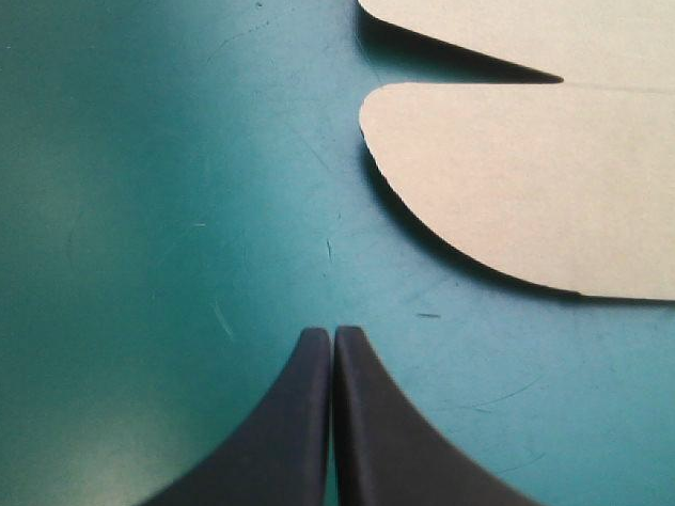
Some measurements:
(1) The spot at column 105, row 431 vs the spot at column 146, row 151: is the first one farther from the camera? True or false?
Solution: false
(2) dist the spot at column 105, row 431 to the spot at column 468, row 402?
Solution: 14.4 centimeters
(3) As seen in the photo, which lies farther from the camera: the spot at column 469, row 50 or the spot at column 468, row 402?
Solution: the spot at column 469, row 50
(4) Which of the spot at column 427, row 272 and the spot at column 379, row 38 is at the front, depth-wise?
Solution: the spot at column 427, row 272
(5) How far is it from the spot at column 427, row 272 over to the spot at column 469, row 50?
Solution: 12.2 centimeters
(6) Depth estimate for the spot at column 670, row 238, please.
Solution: 23.6 centimeters
